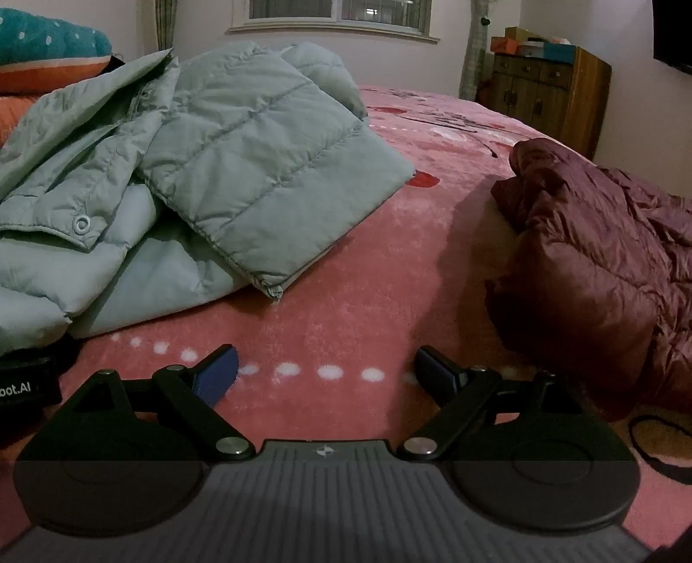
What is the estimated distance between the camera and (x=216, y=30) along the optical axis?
1.51 metres

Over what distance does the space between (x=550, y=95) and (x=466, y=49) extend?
2.764 ft

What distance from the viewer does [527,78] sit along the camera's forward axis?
125.2cm

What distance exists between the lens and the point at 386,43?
1641mm

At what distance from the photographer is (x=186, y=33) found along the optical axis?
58.50 inches

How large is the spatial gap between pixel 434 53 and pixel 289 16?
3.252 feet

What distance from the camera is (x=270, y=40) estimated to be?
5.261 feet

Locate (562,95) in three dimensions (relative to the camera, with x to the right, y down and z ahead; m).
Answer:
(1.064, -0.905, 1.040)

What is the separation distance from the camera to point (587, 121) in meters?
1.01

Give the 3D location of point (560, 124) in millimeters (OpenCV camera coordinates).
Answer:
(1063, -779, 1117)

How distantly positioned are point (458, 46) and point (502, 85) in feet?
1.46

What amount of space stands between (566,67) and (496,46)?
67.8cm

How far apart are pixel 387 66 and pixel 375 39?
21.3 cm

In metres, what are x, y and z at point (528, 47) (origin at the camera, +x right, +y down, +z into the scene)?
(1.047, -1.318, 1.160)

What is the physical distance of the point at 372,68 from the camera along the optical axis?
1755 mm

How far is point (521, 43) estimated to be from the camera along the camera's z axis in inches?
47.46

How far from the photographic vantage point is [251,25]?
1.52m
